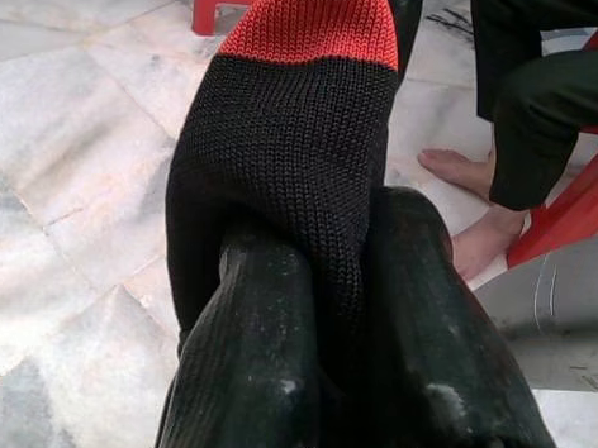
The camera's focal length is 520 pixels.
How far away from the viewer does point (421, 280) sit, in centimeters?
6.5 cm
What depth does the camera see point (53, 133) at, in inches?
41.2 in
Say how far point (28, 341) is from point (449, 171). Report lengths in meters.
0.865 m
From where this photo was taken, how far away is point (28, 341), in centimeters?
81.9 cm
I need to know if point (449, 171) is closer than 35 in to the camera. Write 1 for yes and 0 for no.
0
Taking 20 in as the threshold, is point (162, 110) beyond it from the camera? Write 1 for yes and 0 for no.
1
